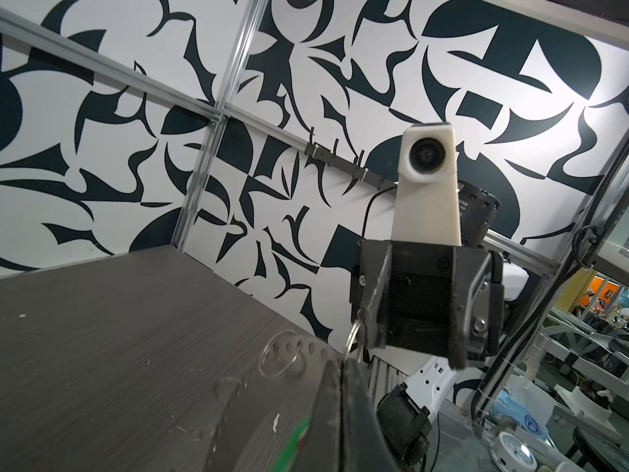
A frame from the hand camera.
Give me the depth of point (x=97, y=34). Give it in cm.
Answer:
52.3 centimeters or so.
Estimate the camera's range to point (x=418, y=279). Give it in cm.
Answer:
Its depth is about 17.5 centimeters.
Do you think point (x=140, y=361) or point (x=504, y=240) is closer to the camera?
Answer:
Point (x=140, y=361).
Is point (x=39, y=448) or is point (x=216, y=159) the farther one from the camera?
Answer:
Farther: point (x=216, y=159)
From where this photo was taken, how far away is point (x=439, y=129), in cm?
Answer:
Close to 15.4 centimeters.
